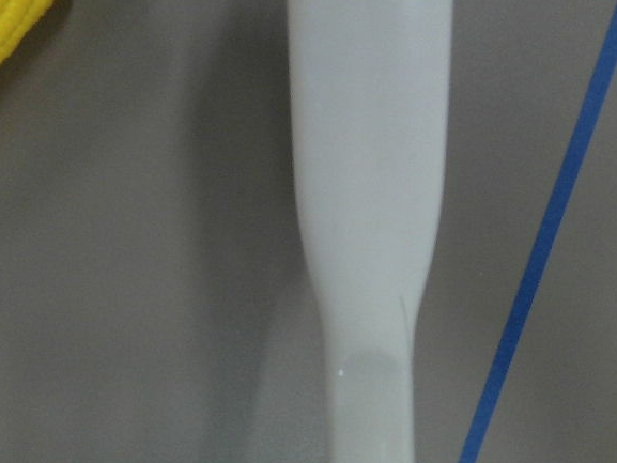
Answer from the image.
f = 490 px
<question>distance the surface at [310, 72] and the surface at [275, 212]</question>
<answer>It comes to 12.0 centimeters.</answer>
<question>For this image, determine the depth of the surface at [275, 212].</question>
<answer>It's roughly 24.5 centimeters from the lens.</answer>
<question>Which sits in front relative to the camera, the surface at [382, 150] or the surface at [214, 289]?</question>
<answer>The surface at [382, 150].</answer>
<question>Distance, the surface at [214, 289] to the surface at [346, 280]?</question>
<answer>roughly 14.0 centimeters</answer>
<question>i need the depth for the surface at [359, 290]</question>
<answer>About 12.7 centimeters.</answer>
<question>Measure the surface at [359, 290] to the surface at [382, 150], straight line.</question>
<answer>My estimate is 3.6 centimeters.</answer>
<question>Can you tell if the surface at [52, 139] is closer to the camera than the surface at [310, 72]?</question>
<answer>No.</answer>
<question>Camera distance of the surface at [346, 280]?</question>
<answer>Estimated at 12.7 centimeters.</answer>
